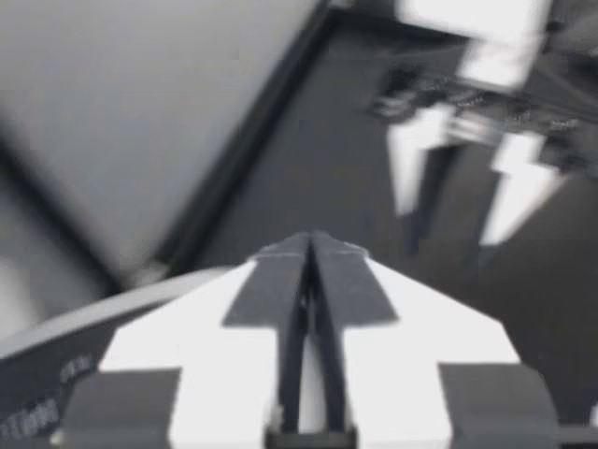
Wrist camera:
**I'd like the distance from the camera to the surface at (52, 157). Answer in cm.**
~44.1 centimetres

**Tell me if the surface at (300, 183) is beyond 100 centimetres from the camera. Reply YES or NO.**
NO

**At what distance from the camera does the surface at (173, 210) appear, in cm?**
~59.9 centimetres

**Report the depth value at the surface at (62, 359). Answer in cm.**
~23.3 centimetres

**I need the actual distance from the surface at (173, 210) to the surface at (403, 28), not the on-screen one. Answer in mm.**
~342 millimetres

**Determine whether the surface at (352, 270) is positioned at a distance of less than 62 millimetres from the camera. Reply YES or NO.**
NO

